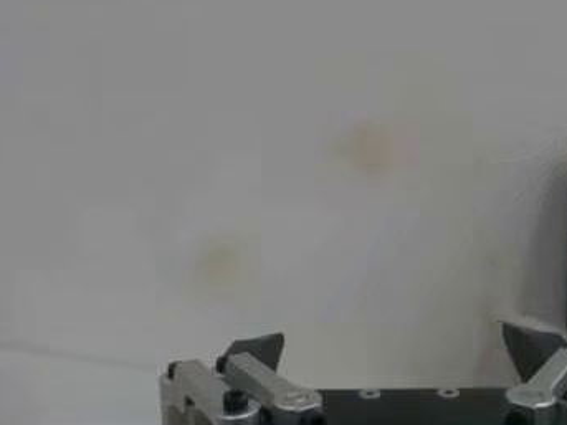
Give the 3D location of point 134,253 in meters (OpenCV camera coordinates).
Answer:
(-0.174, 0.050, 0.689)

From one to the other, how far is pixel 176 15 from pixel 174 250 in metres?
0.281

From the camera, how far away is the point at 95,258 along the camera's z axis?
686 millimetres

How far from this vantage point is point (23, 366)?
63.6 centimetres

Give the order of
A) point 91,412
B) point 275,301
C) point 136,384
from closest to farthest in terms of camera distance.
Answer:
1. point 91,412
2. point 136,384
3. point 275,301

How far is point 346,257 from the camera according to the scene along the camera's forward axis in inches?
28.01

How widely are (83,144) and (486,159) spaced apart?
510 millimetres

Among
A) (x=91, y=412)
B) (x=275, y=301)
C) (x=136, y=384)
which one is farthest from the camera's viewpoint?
(x=275, y=301)

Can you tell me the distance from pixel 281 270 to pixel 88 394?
0.828ft

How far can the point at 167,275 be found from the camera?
0.694 metres

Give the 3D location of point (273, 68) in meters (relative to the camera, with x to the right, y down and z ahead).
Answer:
(-0.010, -0.178, 0.686)

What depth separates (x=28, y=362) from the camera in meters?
0.646

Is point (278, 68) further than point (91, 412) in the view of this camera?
Yes

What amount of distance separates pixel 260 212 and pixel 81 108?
9.36 inches

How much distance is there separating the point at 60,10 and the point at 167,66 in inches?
5.14

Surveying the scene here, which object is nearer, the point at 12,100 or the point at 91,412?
the point at 91,412

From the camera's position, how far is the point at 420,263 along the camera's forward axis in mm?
720

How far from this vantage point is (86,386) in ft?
2.026

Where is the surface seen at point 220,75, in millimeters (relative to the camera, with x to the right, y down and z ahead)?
(-73, -166, 682)

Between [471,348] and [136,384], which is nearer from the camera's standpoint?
[136,384]

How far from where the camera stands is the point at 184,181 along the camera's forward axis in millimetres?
688

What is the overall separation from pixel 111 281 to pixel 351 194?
310 mm

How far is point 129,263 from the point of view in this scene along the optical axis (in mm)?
690
